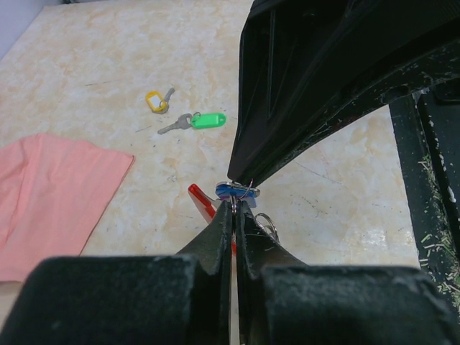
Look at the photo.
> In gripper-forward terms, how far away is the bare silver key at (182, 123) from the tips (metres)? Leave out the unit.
0.222
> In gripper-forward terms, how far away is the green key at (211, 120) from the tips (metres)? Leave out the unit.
0.220
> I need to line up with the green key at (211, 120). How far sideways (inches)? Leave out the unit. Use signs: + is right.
-1.3
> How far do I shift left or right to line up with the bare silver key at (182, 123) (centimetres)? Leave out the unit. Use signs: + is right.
-7.4
